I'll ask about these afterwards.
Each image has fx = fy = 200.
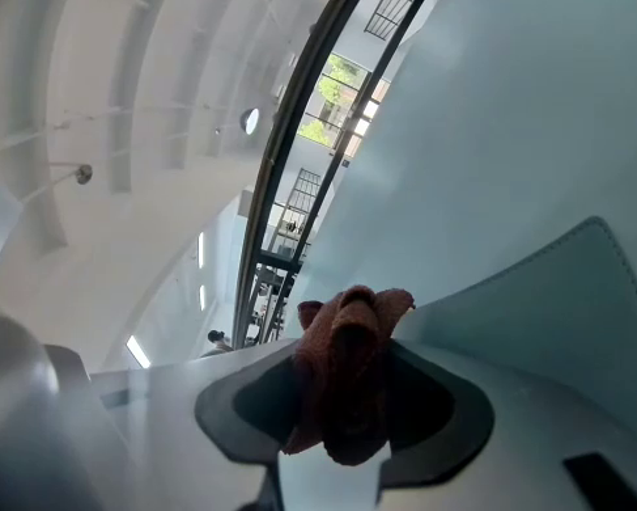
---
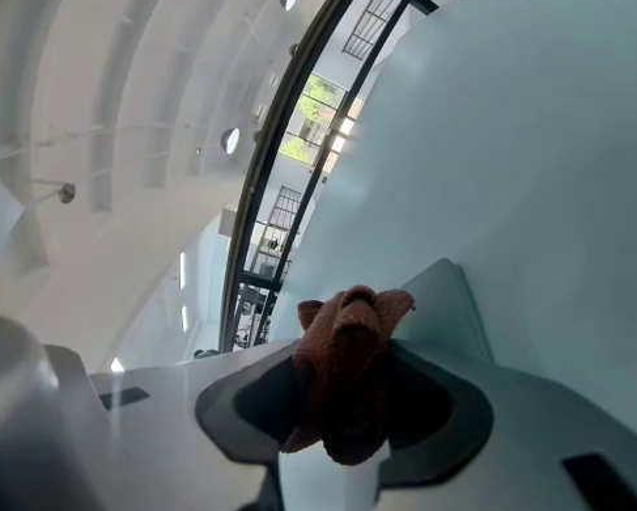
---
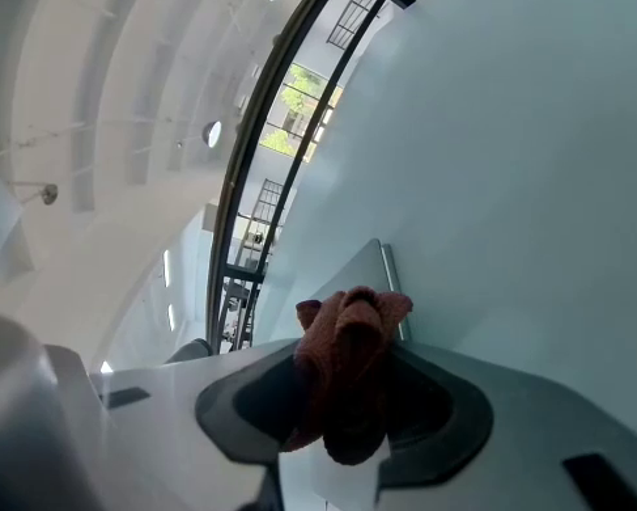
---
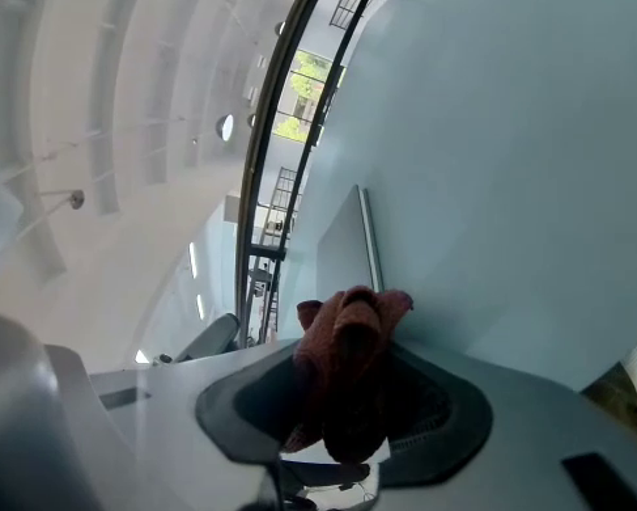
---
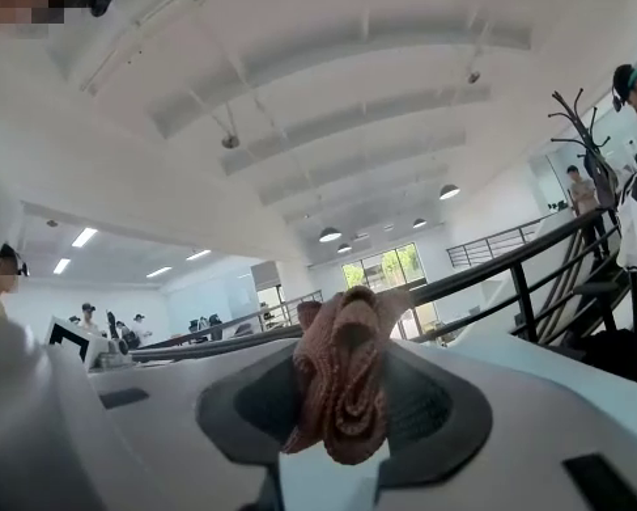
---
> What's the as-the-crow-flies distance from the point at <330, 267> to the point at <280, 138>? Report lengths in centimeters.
494.6
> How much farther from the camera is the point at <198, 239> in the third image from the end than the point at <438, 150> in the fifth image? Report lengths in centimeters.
147.2
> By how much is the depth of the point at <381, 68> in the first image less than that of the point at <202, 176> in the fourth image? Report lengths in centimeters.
396.5
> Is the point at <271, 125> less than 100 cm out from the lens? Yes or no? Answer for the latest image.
no
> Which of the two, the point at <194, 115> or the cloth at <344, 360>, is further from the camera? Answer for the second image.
point at <194, 115>
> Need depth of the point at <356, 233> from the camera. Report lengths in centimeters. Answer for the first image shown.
32.2
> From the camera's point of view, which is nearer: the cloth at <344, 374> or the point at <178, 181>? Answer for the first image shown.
cloth at <344, 374>
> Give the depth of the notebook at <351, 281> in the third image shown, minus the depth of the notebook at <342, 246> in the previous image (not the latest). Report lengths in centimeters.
-6.0
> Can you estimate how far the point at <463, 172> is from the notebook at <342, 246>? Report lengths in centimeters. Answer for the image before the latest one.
15.4
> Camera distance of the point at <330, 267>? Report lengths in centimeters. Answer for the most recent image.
719.1
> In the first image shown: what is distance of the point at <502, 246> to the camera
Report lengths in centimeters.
8.3
